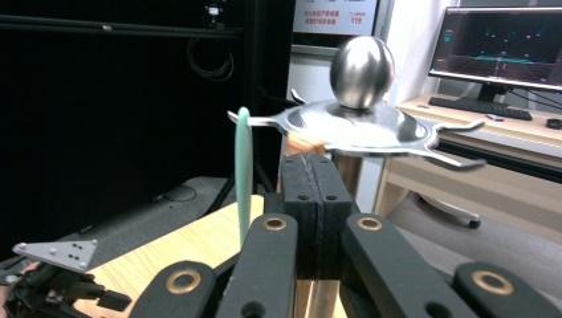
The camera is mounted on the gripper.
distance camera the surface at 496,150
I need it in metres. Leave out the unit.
1.16
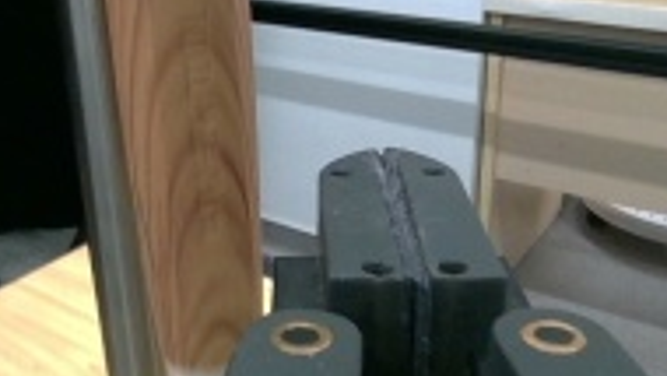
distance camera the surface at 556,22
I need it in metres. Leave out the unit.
1.38
